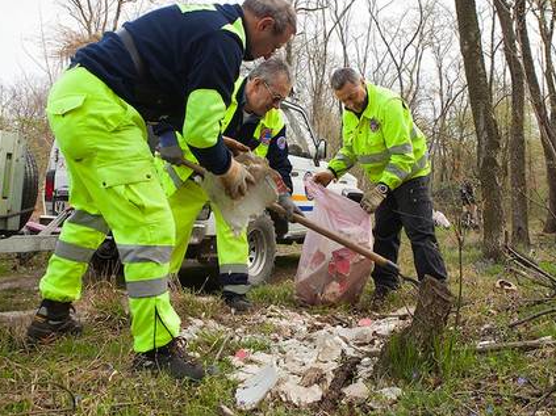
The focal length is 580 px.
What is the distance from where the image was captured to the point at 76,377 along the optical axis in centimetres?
245

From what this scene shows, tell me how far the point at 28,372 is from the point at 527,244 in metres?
7.93

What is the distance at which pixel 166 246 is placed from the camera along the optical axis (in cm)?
267

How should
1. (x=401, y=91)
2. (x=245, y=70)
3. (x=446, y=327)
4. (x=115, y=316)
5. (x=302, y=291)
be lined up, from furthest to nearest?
1. (x=401, y=91)
2. (x=245, y=70)
3. (x=302, y=291)
4. (x=115, y=316)
5. (x=446, y=327)

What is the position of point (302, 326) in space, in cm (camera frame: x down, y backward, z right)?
(78, -386, 17)

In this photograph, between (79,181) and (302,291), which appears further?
(302,291)

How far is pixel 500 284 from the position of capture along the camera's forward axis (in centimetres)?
472

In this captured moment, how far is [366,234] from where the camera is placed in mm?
4374

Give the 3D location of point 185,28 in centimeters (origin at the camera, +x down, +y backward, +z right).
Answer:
(-83, -265, -42)

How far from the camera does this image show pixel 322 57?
2953 centimetres

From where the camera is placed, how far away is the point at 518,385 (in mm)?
2418

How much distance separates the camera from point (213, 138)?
2.59 metres

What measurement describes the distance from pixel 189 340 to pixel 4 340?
902mm

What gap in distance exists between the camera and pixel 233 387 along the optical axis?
2.55 m

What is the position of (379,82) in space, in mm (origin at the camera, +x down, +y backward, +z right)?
(-7210, -32528, 5783)

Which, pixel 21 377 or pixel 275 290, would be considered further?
pixel 275 290

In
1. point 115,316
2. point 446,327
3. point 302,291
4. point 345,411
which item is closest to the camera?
point 345,411

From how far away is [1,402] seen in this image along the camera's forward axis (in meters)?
2.01

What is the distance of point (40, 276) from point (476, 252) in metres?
5.72

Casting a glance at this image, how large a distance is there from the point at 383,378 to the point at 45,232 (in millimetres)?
2930

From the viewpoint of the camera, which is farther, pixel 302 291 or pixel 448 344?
pixel 302 291

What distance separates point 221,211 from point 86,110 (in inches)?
38.8

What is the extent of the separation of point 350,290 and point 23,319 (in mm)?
2268
